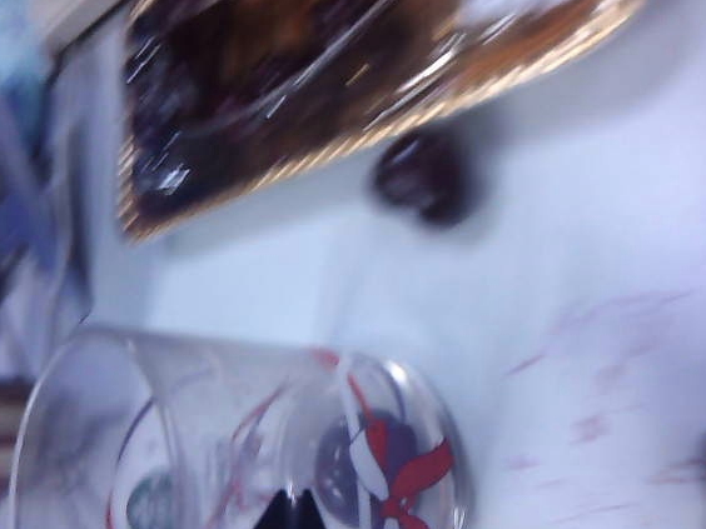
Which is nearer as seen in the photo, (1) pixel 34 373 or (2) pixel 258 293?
(2) pixel 258 293

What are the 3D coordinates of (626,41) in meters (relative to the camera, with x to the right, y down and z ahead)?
(0.070, -0.057, 0.147)

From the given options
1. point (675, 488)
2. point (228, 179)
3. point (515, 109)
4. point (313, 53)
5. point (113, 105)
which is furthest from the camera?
point (113, 105)

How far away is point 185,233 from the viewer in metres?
0.27

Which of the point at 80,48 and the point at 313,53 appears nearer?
the point at 313,53

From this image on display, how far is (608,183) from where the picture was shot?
0.14m

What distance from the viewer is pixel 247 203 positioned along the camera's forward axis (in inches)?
9.58

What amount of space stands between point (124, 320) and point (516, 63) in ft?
0.78

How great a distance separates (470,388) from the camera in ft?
0.52

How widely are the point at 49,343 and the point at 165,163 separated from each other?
18.4cm

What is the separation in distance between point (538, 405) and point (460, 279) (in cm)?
4.2

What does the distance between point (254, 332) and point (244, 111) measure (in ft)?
0.28

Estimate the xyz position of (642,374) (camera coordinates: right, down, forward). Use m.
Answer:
(0.067, 0.025, 0.132)

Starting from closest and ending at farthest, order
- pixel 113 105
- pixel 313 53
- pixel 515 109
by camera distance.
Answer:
pixel 515 109, pixel 313 53, pixel 113 105

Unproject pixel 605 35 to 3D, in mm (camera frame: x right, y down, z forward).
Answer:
(57, -51, 130)

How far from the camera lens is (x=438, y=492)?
5.93 inches

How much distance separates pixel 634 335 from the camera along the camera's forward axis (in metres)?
0.13

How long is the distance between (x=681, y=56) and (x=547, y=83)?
0.108 ft

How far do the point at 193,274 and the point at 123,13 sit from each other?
0.659ft

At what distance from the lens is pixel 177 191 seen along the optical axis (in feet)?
0.79

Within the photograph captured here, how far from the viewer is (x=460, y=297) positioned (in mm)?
167

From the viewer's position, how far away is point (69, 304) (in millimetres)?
345

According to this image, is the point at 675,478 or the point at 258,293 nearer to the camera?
the point at 675,478
